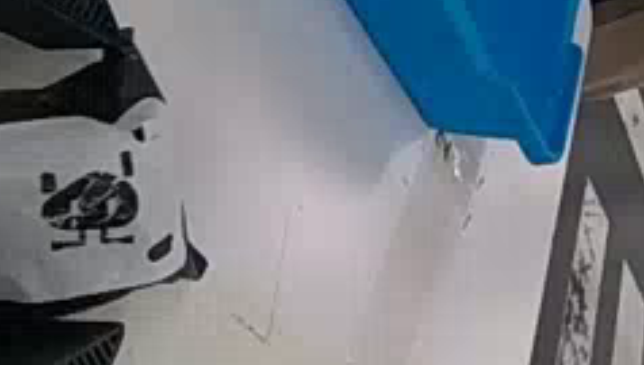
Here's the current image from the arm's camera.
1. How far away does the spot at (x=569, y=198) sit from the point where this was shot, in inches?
114.3 in
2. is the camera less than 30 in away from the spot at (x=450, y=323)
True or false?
true
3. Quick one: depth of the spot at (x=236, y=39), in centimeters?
25.6 cm
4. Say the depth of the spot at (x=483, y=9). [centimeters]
43.3 cm
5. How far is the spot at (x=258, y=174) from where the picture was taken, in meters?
0.260 m
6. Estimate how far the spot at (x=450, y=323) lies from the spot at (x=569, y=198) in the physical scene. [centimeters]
276.9 cm
